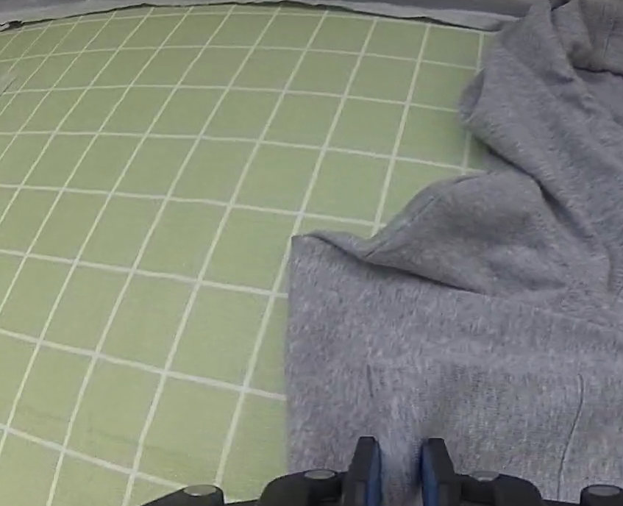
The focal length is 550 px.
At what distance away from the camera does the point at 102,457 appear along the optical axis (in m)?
0.217

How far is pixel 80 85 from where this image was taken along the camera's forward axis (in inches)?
14.74

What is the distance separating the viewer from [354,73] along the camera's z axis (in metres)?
0.340

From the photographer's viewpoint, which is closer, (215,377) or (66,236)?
(215,377)

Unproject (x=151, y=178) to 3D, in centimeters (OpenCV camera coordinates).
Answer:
(-9.3, -4.4, 30.6)

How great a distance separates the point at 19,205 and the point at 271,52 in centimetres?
19.3

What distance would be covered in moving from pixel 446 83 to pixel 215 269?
18.4 centimetres

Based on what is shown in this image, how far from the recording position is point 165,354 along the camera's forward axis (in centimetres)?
24.2

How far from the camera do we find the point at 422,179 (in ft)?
0.929

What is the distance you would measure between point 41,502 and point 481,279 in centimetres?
22.0

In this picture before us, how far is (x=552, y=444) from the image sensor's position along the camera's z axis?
16.7 centimetres

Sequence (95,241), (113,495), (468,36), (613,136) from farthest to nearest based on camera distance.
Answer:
(468,36), (95,241), (613,136), (113,495)

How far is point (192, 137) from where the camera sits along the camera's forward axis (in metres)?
0.321

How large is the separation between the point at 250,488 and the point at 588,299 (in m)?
0.161

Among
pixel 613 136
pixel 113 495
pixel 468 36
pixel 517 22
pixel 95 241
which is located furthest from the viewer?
pixel 468 36

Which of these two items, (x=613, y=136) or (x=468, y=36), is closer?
(x=613, y=136)

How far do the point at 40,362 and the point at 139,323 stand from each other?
0.058 metres

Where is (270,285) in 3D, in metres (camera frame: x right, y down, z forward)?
(-0.019, 0.015, 0.256)

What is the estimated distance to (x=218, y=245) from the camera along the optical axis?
27.3 cm

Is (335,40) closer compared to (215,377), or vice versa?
(215,377)

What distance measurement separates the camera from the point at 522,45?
303 millimetres

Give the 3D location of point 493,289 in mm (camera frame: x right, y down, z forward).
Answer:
(77, 15, 224)

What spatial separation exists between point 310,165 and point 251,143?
4.0 centimetres
